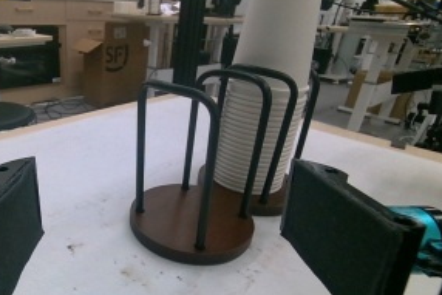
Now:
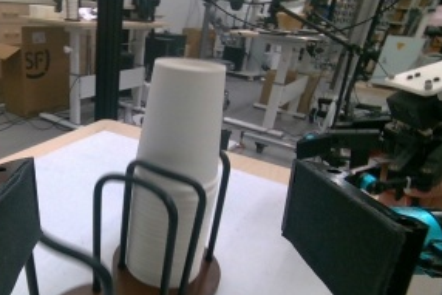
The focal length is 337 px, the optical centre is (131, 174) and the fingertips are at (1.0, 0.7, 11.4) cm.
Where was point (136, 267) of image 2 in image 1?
[221, 175]
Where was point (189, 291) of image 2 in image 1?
[271, 198]
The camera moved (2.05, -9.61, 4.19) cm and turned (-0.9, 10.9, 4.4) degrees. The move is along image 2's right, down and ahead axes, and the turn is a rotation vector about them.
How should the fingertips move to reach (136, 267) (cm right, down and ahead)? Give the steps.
Match in image 1: (221, 175)
Lens distortion: small
Without the rotation = (221, 175) rotated by (0.9, -10.9, -4.4) degrees = (155, 165)
Parallax in y = 165 - 267 = -102 px
Pixels from centre = 165 - 174 = -9 px
Depth = (focal length * move down - pixels from centre * move ahead) / parallax = (337 * (-9.61) - (-9) * 4.19) / (-102) = (-3238.57 - (-37.71)) / (-102) = -3200.86 / (-102) = 31.4 cm
Right of the camera = (x - centre x) * depth / focal length = (136 - 131) * 31.4 / 337 = 0.5 cm
Down from the camera = (y - centre y) * depth / focal length = (267 - 174) * 31.4 / 337 = 8.7 cm
Offset = (right, down, depth) - fingertips = (0.5, 8.7, 31.4) - (1.0, 0.7, 11.4) = (-0.5, 8.0, 20.0) cm
Would closing now pinch that exact spot? no
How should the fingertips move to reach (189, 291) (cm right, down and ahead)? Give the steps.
Match in image 1: (271, 198)
Lens distortion: small
Without the rotation = (271, 198) rotated by (0.9, -10.9, -4.4) degrees = (202, 184)
Parallax in y = 184 - 291 = -107 px
Pixels from centre = 184 - 174 = 10 px
Depth = (focal length * move down - pixels from centre * move ahead) / parallax = (337 * (-9.61) - 10 * 4.19) / (-107) = (-3238.57 - 41.9) / (-107) = -3280.47 / (-107) = 30.7 cm
Right of the camera = (x - centre x) * depth / focal length = (189 - 131) * 30.7 / 337 = 5.3 cm
Down from the camera = (y - centre y) * depth / focal length = (291 - 174) * 30.7 / 337 = 10.7 cm
Offset = (right, down, depth) - fingertips = (5.3, 10.7, 30.7) - (1.0, 0.7, 11.4) = (4.3, 10.0, 19.3) cm
Would closing now pinch that exact spot? no
